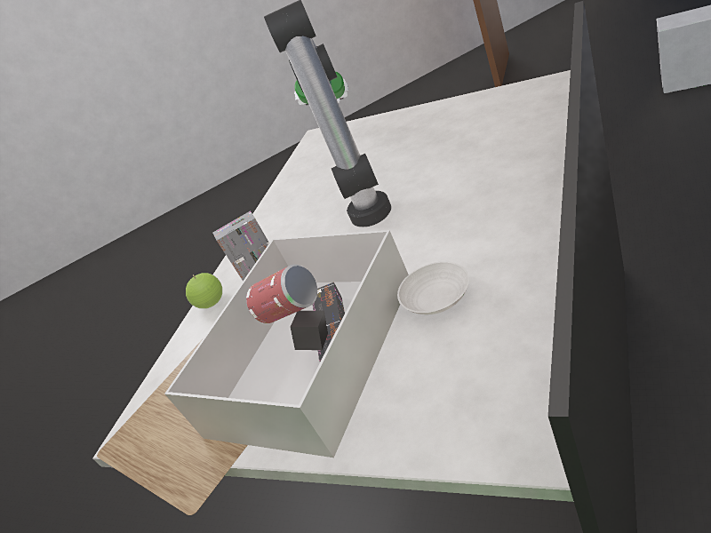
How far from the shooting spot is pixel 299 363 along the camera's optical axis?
3.480 ft

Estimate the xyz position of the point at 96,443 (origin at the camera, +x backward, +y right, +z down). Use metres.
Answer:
(-2.226, -0.956, 0.655)

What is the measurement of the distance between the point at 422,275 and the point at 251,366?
354 mm

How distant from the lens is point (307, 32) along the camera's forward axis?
1.181 meters

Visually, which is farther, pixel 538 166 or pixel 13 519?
pixel 13 519

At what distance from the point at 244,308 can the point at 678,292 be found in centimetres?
132.4

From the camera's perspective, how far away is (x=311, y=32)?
118.5 cm

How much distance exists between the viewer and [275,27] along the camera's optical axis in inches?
45.94

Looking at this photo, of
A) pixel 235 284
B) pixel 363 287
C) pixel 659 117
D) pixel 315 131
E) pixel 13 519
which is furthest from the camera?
pixel 659 117

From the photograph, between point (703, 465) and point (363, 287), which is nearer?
point (363, 287)

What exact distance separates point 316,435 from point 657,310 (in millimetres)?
1293

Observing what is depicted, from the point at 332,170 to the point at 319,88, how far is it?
0.554 feet

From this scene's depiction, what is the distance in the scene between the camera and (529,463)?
761 mm

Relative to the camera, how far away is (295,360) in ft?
3.515

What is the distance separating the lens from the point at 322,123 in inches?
48.82

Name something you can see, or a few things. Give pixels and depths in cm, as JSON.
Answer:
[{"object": "bowl", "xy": [434, 288], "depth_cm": 107.9}, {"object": "can", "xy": [282, 294], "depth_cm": 95.6}, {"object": "cube", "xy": [309, 330], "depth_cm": 97.3}]

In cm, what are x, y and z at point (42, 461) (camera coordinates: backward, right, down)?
(-226.5, -117.7, 73.3)

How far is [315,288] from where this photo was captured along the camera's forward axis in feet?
3.266
